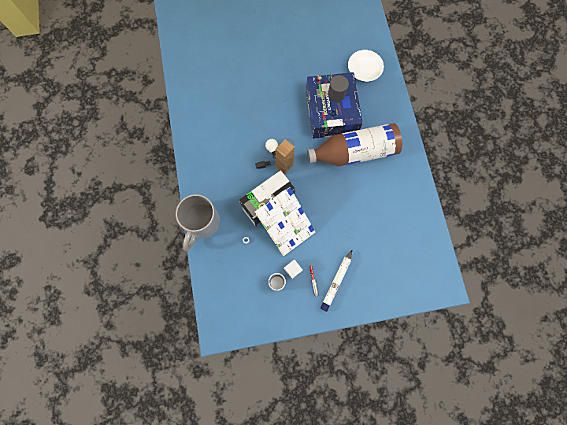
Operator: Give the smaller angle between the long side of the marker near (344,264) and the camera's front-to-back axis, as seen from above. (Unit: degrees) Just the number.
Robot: 25
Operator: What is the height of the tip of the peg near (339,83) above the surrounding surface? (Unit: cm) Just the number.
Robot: 4
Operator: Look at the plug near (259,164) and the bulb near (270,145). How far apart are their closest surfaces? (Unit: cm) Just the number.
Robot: 1
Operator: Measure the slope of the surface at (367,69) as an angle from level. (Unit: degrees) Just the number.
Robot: 0
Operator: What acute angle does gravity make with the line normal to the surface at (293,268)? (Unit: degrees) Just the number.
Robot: 0
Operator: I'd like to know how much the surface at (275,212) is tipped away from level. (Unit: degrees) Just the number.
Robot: 41
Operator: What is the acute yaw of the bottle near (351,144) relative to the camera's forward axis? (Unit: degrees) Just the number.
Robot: 76
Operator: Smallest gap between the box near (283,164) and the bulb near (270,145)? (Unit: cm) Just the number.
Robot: 1
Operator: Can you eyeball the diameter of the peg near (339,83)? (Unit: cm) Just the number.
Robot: 4
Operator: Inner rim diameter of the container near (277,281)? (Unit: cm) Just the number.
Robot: 3
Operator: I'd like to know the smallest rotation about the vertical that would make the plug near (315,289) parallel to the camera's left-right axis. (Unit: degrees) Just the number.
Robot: 80
